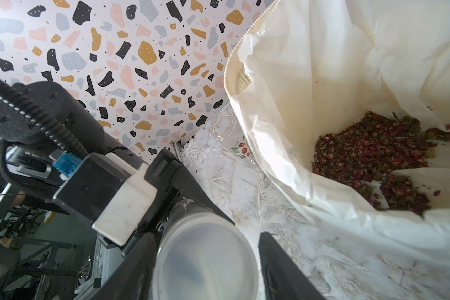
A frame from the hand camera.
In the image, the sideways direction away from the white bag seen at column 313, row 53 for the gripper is left.
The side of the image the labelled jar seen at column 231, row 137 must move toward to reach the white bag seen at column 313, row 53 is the right.
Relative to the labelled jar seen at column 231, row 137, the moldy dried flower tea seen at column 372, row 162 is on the right in the image.
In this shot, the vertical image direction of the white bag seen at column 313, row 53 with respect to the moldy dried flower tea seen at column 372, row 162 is up.
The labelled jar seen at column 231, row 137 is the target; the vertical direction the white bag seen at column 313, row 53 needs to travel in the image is down.
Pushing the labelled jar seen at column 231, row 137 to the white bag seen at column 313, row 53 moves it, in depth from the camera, closer
